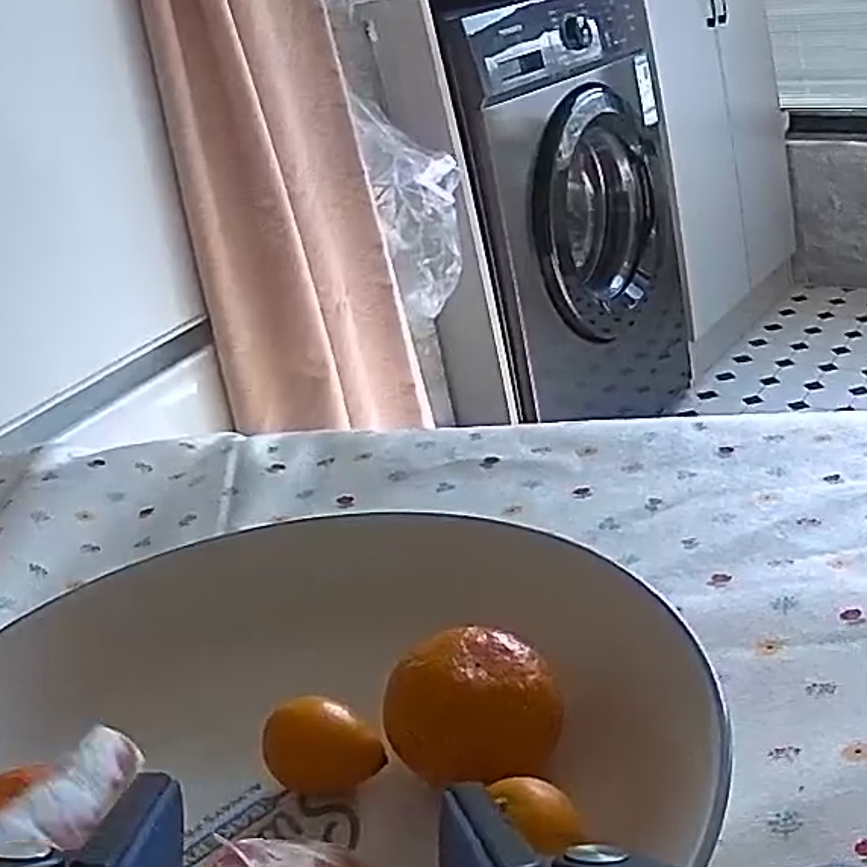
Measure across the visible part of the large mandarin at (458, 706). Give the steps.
Actual span ≈ 4.1 cm
Edge pixels: (381, 706), (564, 706)
Span in pixels = 564 - 381 = 183 px
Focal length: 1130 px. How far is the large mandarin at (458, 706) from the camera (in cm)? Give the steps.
Depth = focal length × actual span / span in pixels = 1130 × 4.1 / 183 = 25.3 cm
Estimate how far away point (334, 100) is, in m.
1.229
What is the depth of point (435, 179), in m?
1.431
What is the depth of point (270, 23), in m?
1.168
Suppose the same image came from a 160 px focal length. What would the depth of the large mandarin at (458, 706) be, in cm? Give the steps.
Depth = focal length × actual span / span in pixels = 160 × 4.1 / 183 = 3.6 cm
